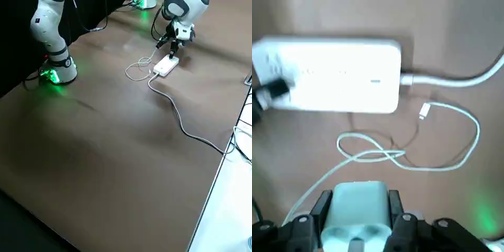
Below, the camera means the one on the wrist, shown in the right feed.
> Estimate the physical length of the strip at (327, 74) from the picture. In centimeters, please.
About 18.3 centimetres.
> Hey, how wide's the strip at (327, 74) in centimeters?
I'd say 9.4 centimetres.
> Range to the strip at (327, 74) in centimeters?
About 25.0 centimetres from the camera.
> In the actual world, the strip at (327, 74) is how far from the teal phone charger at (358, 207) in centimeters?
They're about 17.6 centimetres apart.
